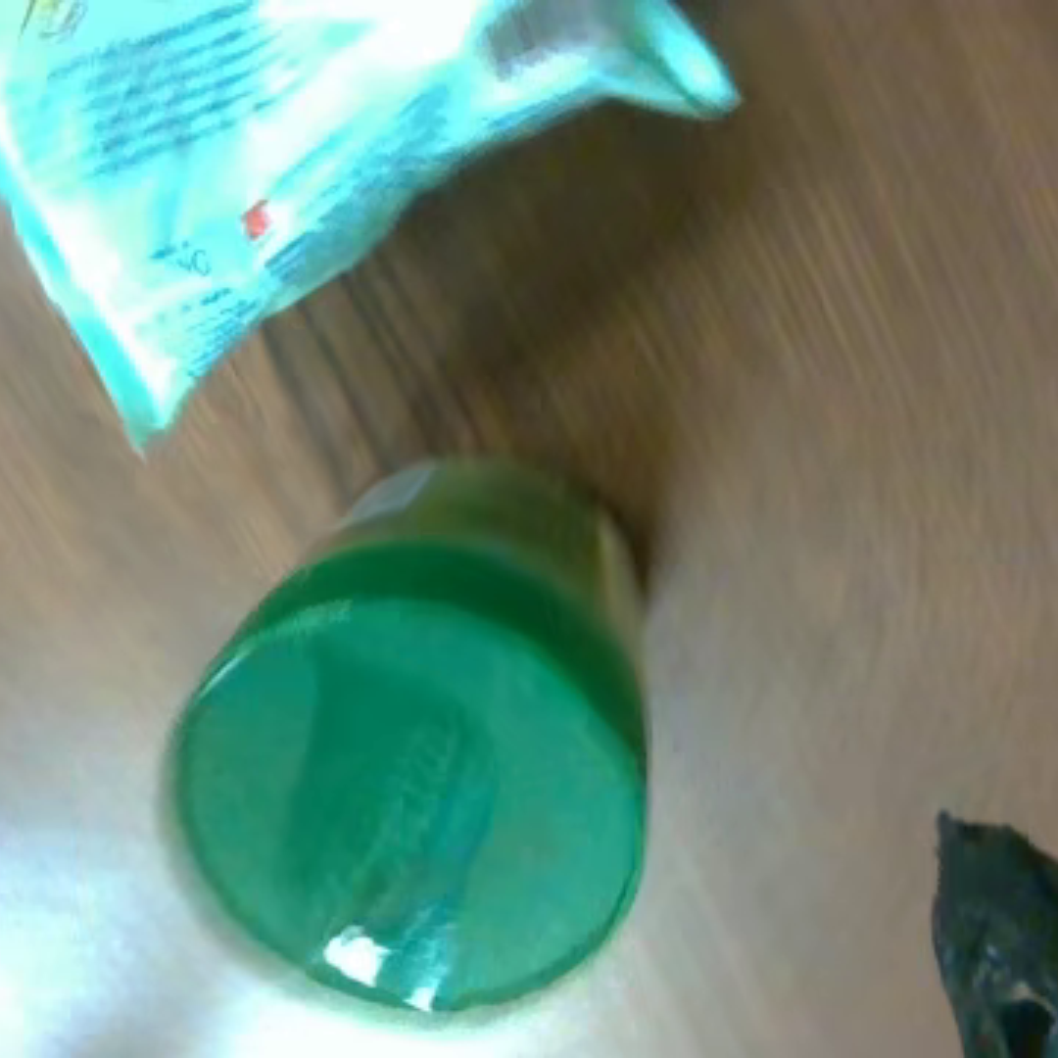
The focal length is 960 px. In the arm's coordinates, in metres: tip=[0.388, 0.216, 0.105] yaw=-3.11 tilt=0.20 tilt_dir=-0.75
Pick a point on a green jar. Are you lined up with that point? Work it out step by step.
Green jar: at (409, 765)
Spot straight below the gripper: (470, 731)
Error right in the picture: about -0.008 m
Error up in the picture: about -0.006 m
Picture right, in the arm's axes = (cos(yaw), sin(yaw)) = (cos(-3.11), sin(-3.11)) = (-1.000, -0.032)
Picture up, in the arm's axes = (-sin(yaw), cos(yaw)) = (0.032, -1.000)
Move = error right * picture right + error up * picture up = -0.008 * (-1.000, -0.032) + (-0.006) * (0.032, -1.000) = (0.008, 0.006) m
Target = tip + move = (0.388, 0.216) + (0.008, 0.006) = (0.396, 0.222) m
Distance to move = sqrt(0.008^2 + 0.006^2) = 0.010 m
Lined up (within 0.02 m)? 0.010 < 0.02, so yes
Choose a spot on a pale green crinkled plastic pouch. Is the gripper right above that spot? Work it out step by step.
Pale green crinkled plastic pouch: at (207, 136)
Spot straight below the gripper: (470, 731)
Error right in the picture: about -0.048 m
Error up in the picture: about 0.077 m
Picture right, in the arm's axes = (cos(yaw), sin(yaw)) = (cos(-3.11), sin(-3.11)) = (-1.000, -0.032)
Picture up, in the arm's axes = (-sin(yaw), cos(yaw)) = (0.032, -1.000)
Move = error right * picture right + error up * picture up = -0.048 * (-1.000, -0.032) + 0.077 * (0.032, -1.000) = (0.050, -0.075) m
Target = tip + move = (0.388, 0.216) + (0.050, -0.075) = (0.438, 0.141) m
Distance to move = sqrt(0.050^2 + (-0.075)^2) = 0.090 m
Lined up (within 0.02 m)? 0.090 >= 0.02, so no
